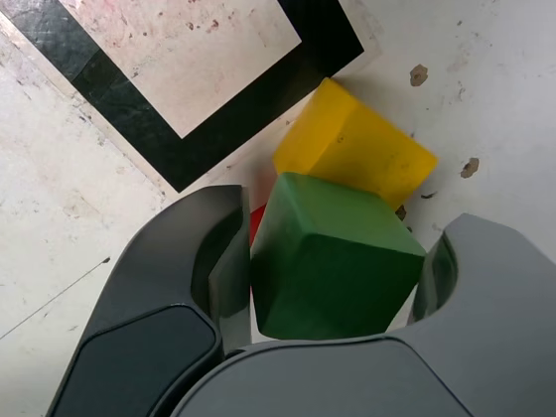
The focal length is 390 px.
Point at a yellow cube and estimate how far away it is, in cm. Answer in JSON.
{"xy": [341, 143], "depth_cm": 12.4}
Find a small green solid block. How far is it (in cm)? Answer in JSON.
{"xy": [336, 262], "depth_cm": 9.9}
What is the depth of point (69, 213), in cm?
17.4
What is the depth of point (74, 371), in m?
0.07
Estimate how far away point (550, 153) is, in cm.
16.8
